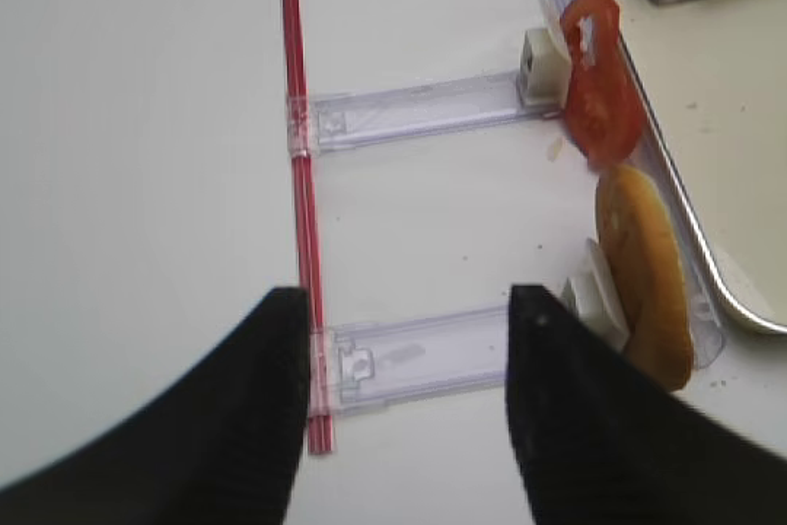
Operator: Do you know how far the fingertips are from the tomato slice near (604, 111)? Tell me briefly.
Robot: Close to 10.8 inches.
